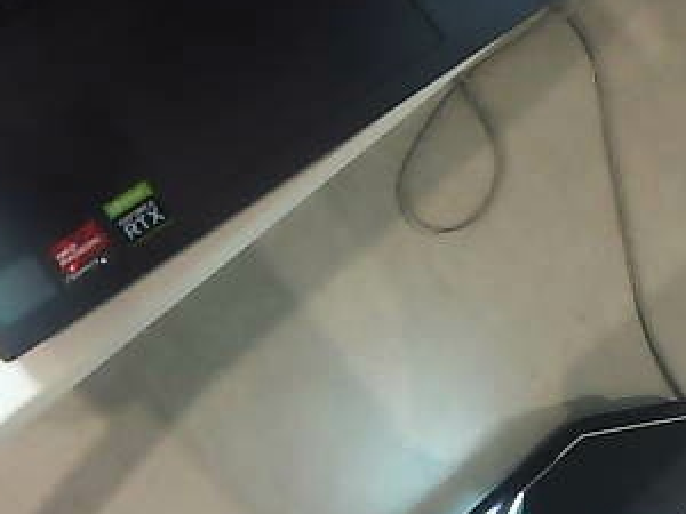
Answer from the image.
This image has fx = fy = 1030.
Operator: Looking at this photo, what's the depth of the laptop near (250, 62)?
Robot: Roughly 40.0 centimeters from the viewpoint.
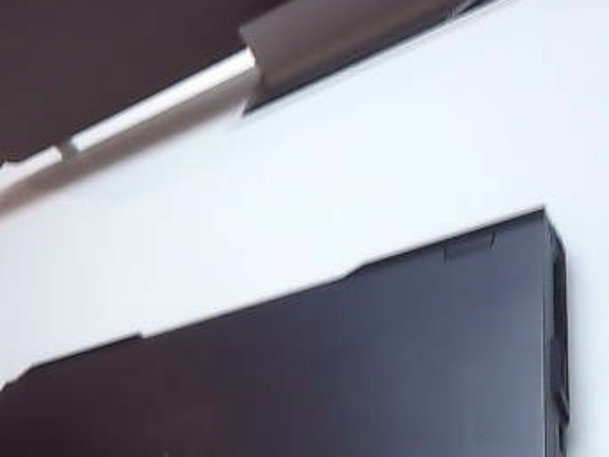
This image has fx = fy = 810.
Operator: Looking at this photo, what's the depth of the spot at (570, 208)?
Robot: Roughly 40.3 centimeters from the viewpoint.
